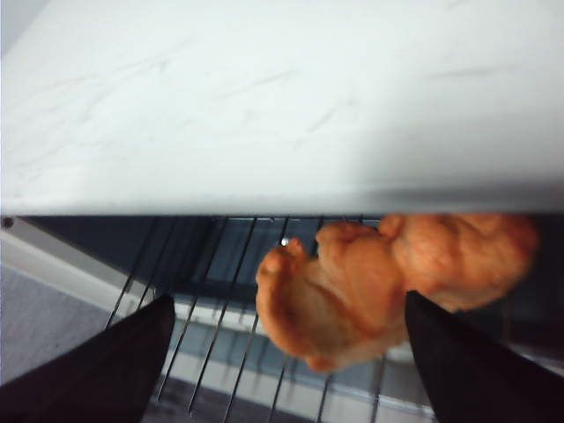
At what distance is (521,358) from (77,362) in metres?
0.091

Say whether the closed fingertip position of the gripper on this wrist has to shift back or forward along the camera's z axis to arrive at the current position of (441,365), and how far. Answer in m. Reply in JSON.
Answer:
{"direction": "back", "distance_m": 0.025}

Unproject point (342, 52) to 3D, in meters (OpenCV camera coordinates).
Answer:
(0.011, -0.032, 0.080)

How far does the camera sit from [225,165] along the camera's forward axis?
8.1cm

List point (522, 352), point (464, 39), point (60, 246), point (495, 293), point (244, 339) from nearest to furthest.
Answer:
1. point (464, 39)
2. point (495, 293)
3. point (522, 352)
4. point (60, 246)
5. point (244, 339)

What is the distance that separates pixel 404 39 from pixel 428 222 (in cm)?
7.5

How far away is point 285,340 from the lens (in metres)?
0.151

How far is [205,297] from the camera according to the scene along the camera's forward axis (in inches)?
11.09

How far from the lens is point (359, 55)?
0.252 feet

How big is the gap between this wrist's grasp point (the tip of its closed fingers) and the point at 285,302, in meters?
0.032

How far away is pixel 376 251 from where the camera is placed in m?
0.140

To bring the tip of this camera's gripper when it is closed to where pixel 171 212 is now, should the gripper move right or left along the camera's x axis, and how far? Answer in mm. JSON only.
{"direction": "left", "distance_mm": 27}

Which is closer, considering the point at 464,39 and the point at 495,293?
the point at 464,39

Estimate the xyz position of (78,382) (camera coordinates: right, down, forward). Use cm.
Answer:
(-4.0, 3.3, 7.6)

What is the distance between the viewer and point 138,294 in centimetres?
28.9

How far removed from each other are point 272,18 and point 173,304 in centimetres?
8.7

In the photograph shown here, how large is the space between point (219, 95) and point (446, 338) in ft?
0.260

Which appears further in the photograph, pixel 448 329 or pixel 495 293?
pixel 495 293

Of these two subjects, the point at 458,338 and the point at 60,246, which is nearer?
the point at 458,338

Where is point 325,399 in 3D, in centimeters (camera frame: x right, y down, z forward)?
(2.2, 11.2, 23.7)

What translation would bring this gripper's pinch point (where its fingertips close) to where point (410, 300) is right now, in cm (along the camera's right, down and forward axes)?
(3.4, -0.3, -0.7)

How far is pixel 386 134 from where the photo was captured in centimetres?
6.4

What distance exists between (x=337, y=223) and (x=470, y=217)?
0.159ft

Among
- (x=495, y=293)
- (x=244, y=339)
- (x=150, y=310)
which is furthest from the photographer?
(x=244, y=339)

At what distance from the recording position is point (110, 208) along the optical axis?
9.9cm

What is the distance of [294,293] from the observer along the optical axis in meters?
0.156
